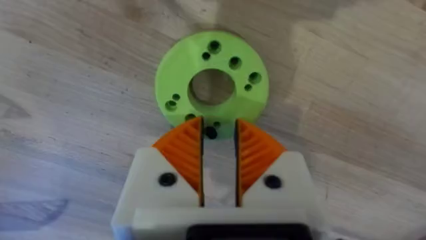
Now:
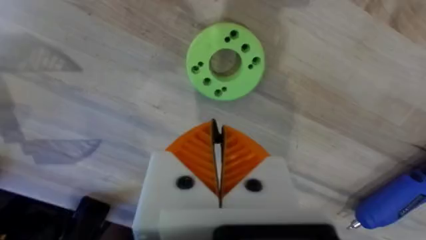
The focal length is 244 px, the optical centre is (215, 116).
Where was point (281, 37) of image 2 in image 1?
[298, 55]
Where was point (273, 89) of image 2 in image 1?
[291, 125]
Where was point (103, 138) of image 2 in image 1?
[70, 197]
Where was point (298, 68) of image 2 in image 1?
[325, 95]
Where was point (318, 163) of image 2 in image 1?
[357, 214]
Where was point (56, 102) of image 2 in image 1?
[5, 157]
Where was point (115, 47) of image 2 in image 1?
[71, 83]
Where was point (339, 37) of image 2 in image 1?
[382, 49]
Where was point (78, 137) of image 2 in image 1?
[39, 197]
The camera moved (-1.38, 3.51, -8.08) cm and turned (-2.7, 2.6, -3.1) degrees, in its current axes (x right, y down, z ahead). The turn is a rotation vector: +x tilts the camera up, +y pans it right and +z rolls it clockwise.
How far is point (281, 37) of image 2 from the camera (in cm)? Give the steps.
Match in image 1: (298, 55)
Lens distortion: small
With the camera's turn undone = (298, 55) rotated by (2.7, -2.6, 3.1) degrees = (290, 48)
Parallax in y = 48 - 37 = 11 px
Pixels from centre = 48 - 116 = -68 px
Depth = (focal length × move down - pixels from centre × move ahead) / parallax = (244 × 3.51 - (-68) × (-8.08)) / 11 = (856.44 - 549.44) / 11 = 307 / 11 = 27.9 cm
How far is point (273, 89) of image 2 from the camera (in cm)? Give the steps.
Match in image 1: (291, 125)
Lens distortion: small
With the camera's turn undone = (291, 125) rotated by (2.7, -2.6, 3.1) degrees = (279, 117)
Parallax in y = 117 - 89 = 28 px
Pixels from centre = 117 - 116 = 1 px
Depth = (focal length × move down - pixels from centre × move ahead) / parallax = (244 × 3.51 - 1 × (-8.08)) / 28 = (856.44 - (-8.08)) / 28 = 864.52 / 28 = 30.9 cm
